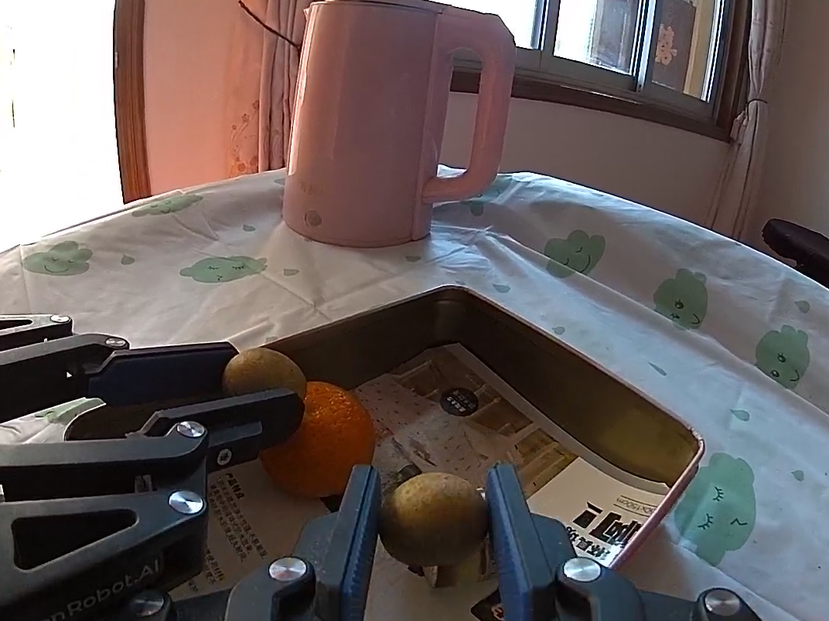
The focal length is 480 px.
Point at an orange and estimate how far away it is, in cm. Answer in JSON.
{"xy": [335, 439], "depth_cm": 16.6}
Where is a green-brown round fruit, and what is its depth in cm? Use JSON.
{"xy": [433, 519], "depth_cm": 10.6}
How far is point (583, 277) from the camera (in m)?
0.348
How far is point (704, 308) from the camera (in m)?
0.316
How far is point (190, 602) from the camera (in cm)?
7.1
